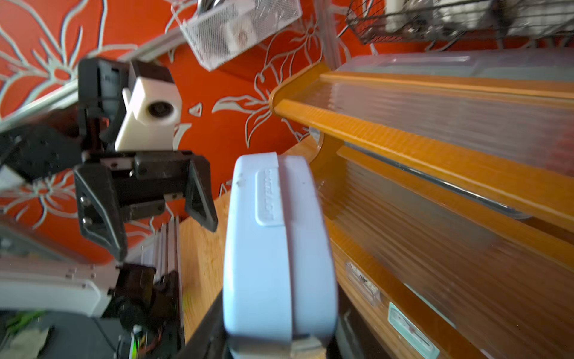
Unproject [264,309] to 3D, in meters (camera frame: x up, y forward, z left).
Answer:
(-0.039, 0.062, 0.005)

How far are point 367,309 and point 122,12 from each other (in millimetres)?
744

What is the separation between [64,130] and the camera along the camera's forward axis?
23.0 cm

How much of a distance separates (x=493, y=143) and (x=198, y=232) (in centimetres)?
65.3

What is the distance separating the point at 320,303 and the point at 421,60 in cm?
46.7

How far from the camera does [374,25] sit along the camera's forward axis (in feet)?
1.141

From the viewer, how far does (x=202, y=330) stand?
2.55 inches

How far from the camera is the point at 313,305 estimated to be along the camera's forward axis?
64mm

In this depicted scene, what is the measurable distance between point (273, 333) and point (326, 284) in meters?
0.021

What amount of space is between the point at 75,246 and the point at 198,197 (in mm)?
689

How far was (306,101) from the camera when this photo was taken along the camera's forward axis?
264 millimetres

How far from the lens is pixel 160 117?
0.622 ft

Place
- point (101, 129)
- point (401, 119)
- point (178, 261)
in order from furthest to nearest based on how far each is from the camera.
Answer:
point (178, 261) > point (101, 129) > point (401, 119)

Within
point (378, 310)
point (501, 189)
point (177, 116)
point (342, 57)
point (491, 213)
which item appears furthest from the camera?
point (342, 57)

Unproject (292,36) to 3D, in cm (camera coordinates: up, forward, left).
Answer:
(40.7, 63.3, -3.8)

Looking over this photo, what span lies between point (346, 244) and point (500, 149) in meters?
0.169

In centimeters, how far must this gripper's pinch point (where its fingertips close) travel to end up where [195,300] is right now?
46.4

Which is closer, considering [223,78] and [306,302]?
[306,302]

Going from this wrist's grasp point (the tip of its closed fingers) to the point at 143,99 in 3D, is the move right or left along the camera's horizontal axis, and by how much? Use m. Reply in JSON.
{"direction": "left", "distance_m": 0.113}

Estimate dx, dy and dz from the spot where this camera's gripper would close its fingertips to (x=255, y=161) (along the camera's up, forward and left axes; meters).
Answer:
(0.057, 0.000, 0.013)

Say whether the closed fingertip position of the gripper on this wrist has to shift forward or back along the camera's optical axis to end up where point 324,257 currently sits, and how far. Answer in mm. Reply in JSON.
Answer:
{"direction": "back", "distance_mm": 26}

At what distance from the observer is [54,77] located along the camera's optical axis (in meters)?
0.447

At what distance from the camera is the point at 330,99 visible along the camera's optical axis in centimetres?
24.3

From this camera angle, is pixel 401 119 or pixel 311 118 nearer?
pixel 401 119

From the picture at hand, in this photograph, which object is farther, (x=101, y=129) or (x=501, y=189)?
(x=101, y=129)

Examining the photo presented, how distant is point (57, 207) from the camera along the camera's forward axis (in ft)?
1.814

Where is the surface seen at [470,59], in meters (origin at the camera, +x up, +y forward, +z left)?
(0.172, 0.320, -0.303)
